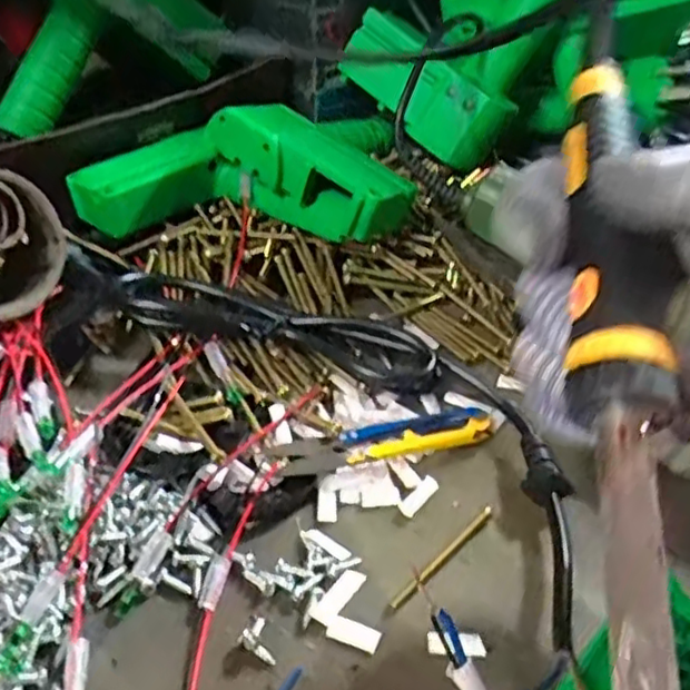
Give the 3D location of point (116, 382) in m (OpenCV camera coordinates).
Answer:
(-0.107, 0.017, 0.342)

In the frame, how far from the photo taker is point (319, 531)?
0.283m

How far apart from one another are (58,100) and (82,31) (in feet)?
0.157

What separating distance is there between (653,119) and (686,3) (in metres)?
0.069

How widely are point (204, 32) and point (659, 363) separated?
43.0 cm

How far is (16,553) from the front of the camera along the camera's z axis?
26.5cm

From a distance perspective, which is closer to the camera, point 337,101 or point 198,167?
point 198,167

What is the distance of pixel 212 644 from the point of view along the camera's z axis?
0.822ft

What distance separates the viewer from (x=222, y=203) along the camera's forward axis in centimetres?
43.3

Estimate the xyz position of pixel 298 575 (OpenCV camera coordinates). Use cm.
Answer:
(-1.7, 8.5, 26.8)

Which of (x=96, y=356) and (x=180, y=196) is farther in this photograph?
(x=180, y=196)

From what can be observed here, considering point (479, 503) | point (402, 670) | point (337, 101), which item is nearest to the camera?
point (402, 670)

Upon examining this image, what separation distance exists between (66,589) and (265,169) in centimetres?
23.5

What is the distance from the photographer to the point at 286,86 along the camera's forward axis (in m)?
0.512

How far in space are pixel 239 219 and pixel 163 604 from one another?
0.228 meters

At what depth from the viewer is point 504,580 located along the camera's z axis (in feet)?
0.889

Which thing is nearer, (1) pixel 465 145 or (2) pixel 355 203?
(2) pixel 355 203

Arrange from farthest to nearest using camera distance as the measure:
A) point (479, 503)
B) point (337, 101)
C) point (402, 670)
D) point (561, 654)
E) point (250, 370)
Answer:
point (337, 101) > point (250, 370) > point (479, 503) > point (402, 670) > point (561, 654)

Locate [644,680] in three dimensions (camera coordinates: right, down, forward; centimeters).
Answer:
(5.6, 6.3, 13.7)

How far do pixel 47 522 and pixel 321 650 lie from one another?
111 mm

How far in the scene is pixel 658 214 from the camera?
0.183m

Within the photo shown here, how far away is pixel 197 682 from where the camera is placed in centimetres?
24.0

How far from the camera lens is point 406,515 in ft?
0.958
